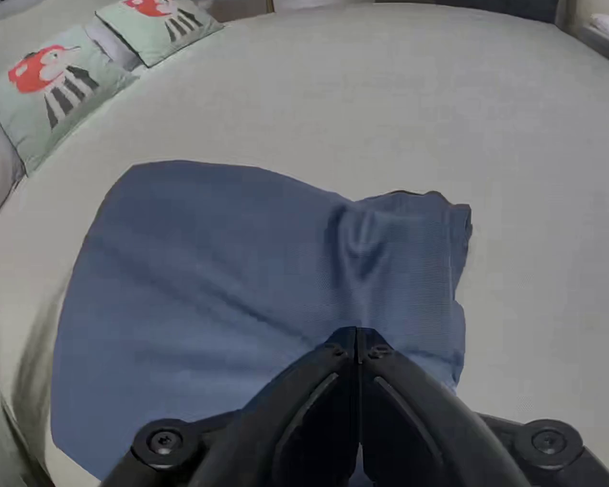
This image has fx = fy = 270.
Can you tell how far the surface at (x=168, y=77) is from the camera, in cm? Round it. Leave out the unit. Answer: 51
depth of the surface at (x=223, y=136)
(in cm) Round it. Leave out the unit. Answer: 26
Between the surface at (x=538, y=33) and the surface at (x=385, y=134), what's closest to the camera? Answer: surface at (x=385, y=134)
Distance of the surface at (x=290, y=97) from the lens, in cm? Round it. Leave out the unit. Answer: 28
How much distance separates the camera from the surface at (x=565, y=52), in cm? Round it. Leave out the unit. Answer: 31
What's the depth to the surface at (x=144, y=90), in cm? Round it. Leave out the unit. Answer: 50
